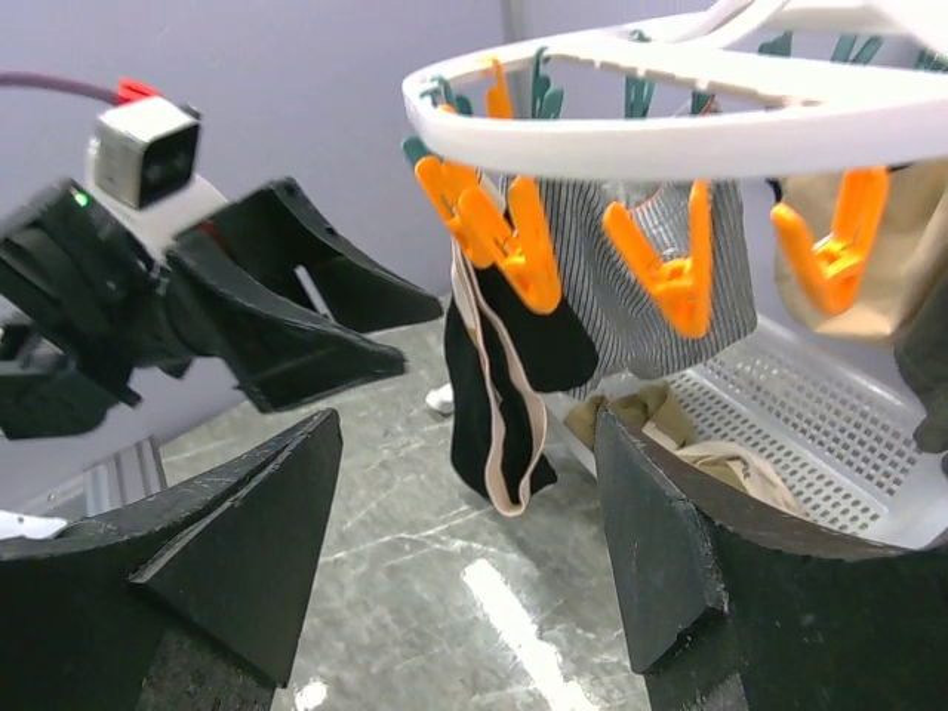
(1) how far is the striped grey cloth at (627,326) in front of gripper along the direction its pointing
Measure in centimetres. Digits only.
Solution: 27.7
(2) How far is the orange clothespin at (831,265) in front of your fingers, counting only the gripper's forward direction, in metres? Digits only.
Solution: 0.063
